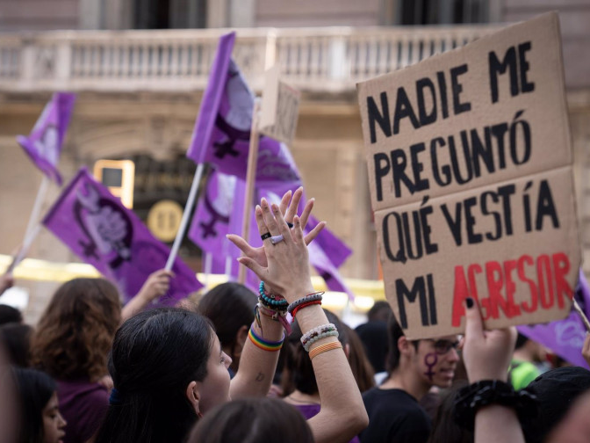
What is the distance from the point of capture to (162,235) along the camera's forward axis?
44.1 feet

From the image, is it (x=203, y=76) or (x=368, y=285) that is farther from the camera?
(x=203, y=76)

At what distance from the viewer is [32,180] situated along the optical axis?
1336 cm

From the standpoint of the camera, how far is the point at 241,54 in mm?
12326

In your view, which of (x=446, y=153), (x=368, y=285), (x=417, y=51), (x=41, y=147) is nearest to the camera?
(x=446, y=153)

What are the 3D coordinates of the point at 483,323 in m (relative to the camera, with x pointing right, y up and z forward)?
(0.41, -0.22, 1.86)

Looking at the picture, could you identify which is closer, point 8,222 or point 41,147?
point 41,147

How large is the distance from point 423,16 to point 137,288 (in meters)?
8.84

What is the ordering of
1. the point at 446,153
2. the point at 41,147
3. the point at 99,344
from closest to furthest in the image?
the point at 446,153
the point at 99,344
the point at 41,147

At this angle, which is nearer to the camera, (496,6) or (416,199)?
(416,199)

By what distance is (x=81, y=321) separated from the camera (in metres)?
3.26

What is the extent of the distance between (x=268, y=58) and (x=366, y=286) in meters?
5.08

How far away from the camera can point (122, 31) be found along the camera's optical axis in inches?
509

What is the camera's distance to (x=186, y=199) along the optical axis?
527 inches

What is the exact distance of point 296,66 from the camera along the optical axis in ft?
40.0

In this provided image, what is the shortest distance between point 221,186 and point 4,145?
8.98 metres

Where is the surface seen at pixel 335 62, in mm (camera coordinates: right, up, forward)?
(575, 2233, 11986)

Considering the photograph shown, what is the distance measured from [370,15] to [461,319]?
11102 millimetres

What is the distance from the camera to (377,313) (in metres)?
5.69

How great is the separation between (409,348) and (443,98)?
1679 mm

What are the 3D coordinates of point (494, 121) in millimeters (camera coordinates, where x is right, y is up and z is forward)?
(467, 233, 1993)

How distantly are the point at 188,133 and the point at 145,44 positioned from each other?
147cm

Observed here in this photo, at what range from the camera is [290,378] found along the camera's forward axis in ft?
11.3
